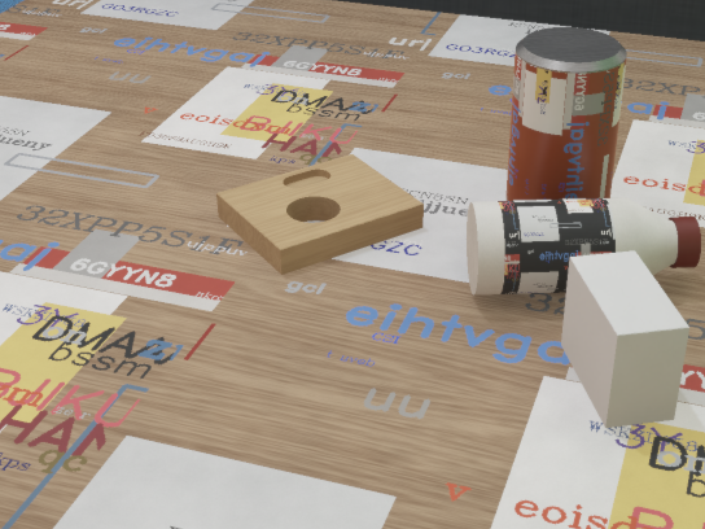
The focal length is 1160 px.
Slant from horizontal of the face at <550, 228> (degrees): 37
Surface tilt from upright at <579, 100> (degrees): 0
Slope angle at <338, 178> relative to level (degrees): 0
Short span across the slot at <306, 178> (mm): 18
